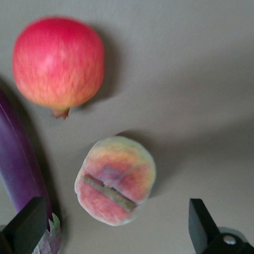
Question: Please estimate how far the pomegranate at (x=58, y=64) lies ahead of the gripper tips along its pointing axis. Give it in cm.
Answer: 2.6 cm

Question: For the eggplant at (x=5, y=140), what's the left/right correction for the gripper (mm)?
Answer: Left by 115 mm

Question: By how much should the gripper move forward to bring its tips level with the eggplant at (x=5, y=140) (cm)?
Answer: 7.8 cm

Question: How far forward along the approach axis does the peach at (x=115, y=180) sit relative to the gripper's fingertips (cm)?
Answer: 4.2 cm

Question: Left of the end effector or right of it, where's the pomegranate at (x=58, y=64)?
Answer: Left

